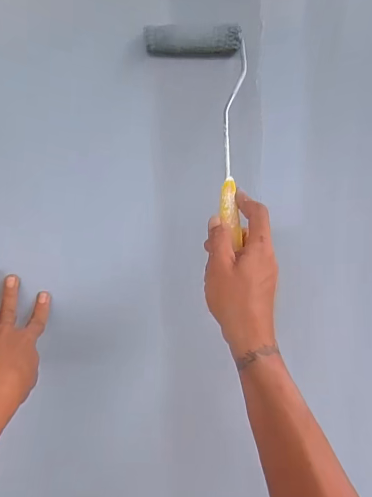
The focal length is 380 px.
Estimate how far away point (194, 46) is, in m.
0.386
